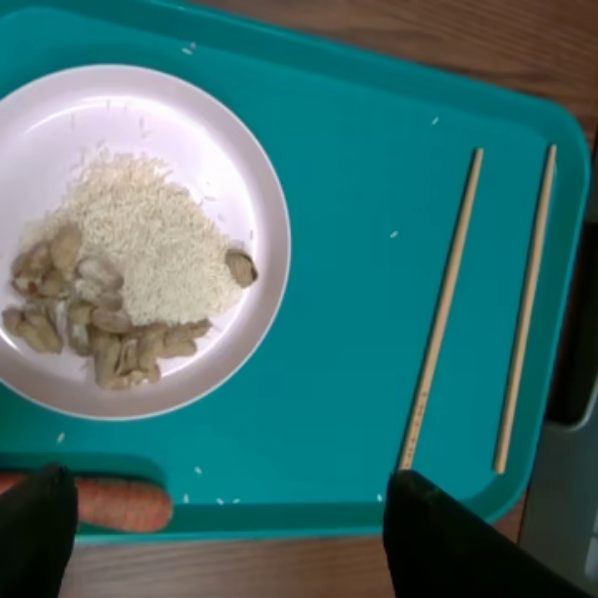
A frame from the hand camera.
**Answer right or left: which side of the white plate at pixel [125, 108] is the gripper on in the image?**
right

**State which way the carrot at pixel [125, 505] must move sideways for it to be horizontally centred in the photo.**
right

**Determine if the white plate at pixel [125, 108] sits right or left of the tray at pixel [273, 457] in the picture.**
left

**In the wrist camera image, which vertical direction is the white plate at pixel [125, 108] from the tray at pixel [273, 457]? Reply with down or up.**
up

